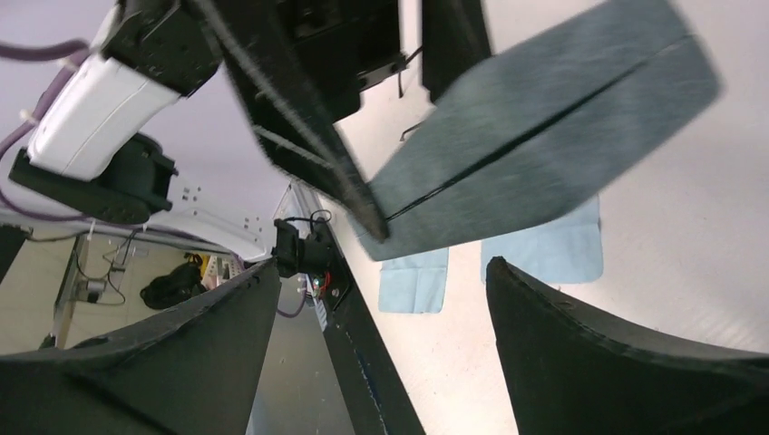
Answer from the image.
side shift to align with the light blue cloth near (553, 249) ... right 7 inches
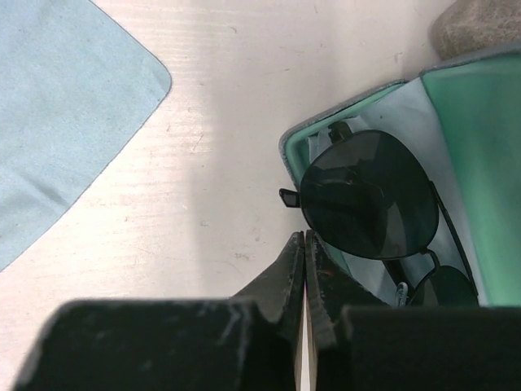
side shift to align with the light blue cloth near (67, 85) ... left 4 inches
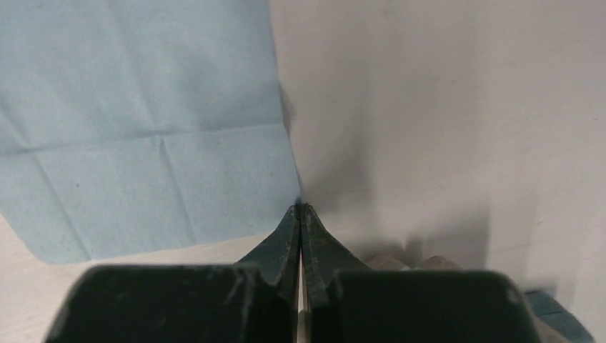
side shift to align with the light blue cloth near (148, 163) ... left 3 inches
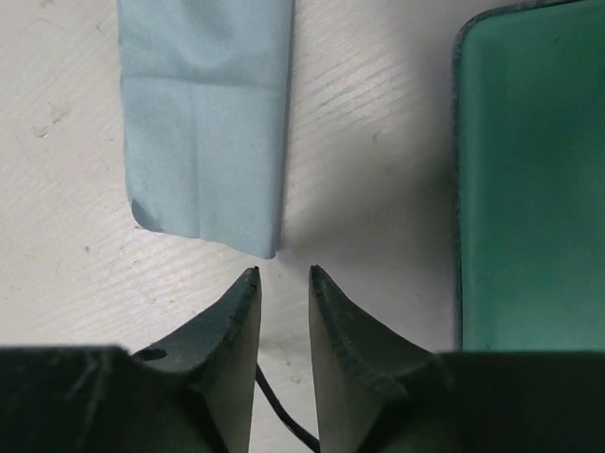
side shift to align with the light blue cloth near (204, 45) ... left 1 inch
